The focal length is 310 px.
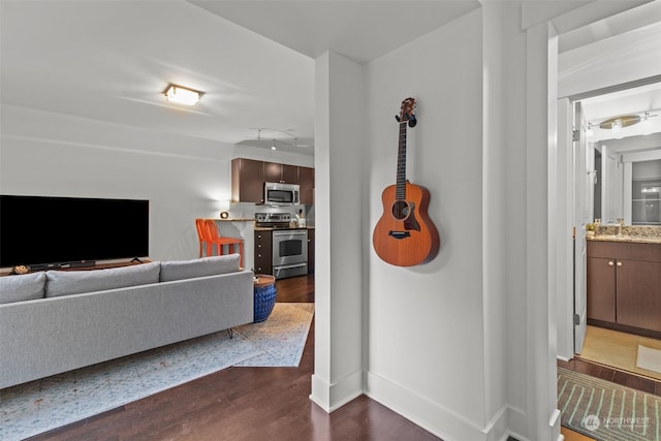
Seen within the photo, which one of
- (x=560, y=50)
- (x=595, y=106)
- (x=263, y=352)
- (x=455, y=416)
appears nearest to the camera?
(x=455, y=416)

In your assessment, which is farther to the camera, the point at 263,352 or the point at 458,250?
the point at 263,352

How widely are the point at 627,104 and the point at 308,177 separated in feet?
15.8

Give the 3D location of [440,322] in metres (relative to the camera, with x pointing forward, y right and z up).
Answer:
(1.67, 0.60, -0.55)

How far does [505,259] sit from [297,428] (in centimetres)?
147

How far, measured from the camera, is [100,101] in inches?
136

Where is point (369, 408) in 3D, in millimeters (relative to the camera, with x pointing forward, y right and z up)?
(1885, 237, -1148)

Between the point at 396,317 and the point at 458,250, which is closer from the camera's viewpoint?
the point at 458,250

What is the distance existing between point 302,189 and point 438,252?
4.87 meters

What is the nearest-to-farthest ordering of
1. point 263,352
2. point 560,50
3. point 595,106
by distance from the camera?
point 560,50 < point 263,352 < point 595,106

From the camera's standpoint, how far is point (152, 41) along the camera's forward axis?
224 cm

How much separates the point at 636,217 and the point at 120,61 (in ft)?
18.0

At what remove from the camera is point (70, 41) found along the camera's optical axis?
2.24 m

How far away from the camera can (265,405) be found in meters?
1.93

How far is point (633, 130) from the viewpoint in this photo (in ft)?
11.4

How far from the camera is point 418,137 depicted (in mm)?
1764

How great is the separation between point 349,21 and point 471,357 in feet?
5.99

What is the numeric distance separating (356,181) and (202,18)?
56.9 inches

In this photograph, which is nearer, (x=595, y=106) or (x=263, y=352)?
(x=263, y=352)

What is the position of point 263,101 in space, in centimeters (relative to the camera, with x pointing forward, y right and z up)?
(350, -75, 135)

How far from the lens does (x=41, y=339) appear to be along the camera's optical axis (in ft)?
6.46

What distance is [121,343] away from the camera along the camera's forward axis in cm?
226

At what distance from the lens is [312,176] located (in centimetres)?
655
